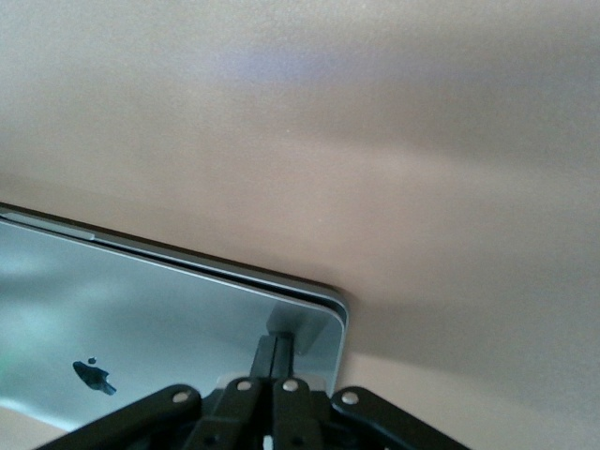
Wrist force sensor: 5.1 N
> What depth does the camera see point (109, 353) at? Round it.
Roughly 0.21 m from the viewpoint.
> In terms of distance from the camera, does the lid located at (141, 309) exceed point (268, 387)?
Yes
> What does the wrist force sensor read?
The wrist force sensor reads 5.1 N.
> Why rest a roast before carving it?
Resting lets the juices settle back into the meat so fewer run out when it is cut.
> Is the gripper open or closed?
The gripper looks closed, with its fingertips together.
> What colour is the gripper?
The gripper is black.
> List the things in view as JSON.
["laptop", "gripper", "table surface"]
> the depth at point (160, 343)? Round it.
Roughly 0.19 m from the viewpoint.
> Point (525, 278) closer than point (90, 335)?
Yes
